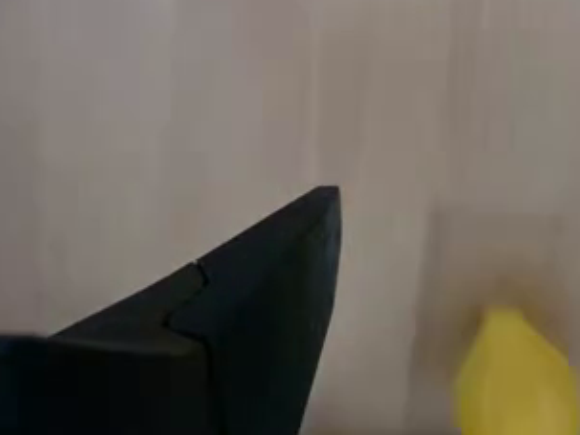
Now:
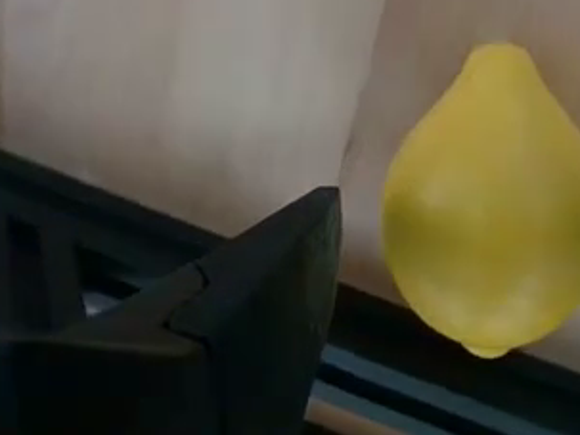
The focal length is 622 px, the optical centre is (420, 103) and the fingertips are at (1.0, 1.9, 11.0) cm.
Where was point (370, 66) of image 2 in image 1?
[417, 322]
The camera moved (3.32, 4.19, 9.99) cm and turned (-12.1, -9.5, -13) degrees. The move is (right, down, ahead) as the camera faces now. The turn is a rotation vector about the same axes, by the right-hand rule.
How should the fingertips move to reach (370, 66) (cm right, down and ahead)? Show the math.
Match in image 1: (417, 322)
Lens distortion: small
With the camera's turn undone = (417, 322) rotated by (12.1, 9.5, 13) degrees = (485, 190)
Parallax in y = 190 − 66 = 124 px
Pixels from centre = 190 − 103 = 87 px
Depth = (focal length × move down − pixels from centre × move ahead) ÷ parallax = (622 × 4.19 − 87 × 9.99) ÷ 124 = (2606.18 − 869.13) ÷ 124 = 1737.05 ÷ 124 = 14.0 cm
Right of the camera = (x − centre x) × depth ÷ focal length = (370 − 420) × 14.0 ÷ 622 = -1.1 cm
Down from the camera = (y − centre y) × depth ÷ focal length = (66 − 103) × 14.0 ÷ 622 = -0.8 cm
From the fingertips = (right, down, depth) − fingertips = (-1.1, -0.8, 14.0) − (1.0, 1.9, 11.0) = (-2.1, -2.7, 3.0) cm
Between the fingers? no
